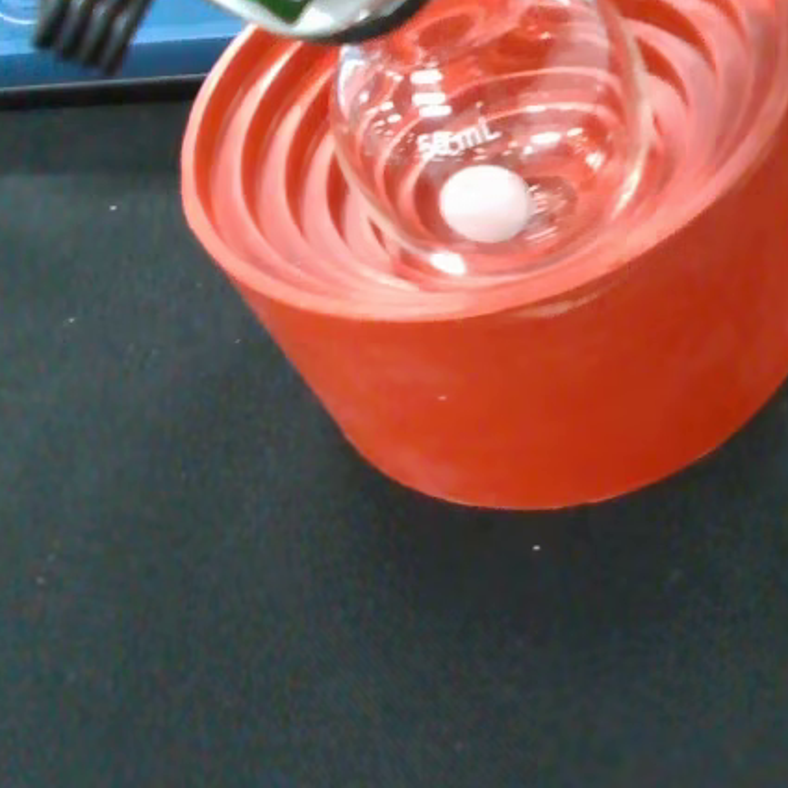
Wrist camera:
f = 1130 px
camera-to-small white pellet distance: 6.4 in.
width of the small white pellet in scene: 0.5 in.
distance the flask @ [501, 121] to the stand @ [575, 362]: 1.5 in.
